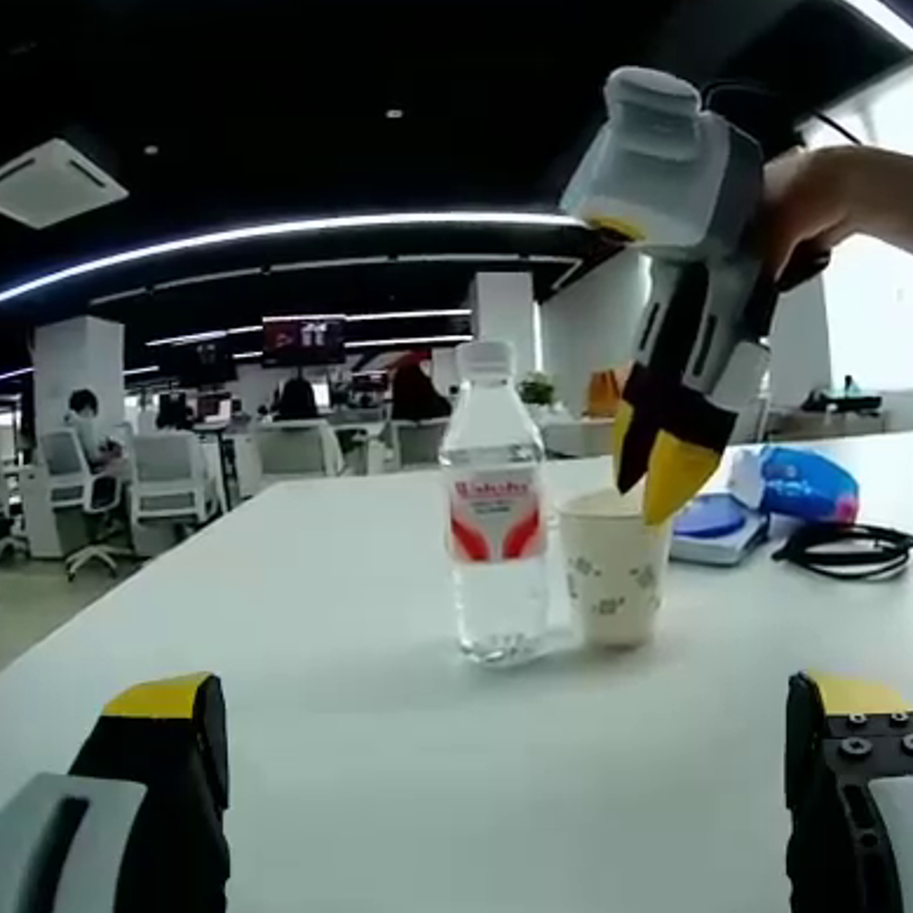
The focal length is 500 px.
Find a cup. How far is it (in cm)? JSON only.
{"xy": [613, 566], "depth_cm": 26.4}
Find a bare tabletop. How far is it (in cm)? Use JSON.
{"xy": [479, 794], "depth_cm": 16.1}
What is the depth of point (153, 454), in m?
2.457
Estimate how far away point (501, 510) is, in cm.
25.1
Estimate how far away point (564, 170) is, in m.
3.610
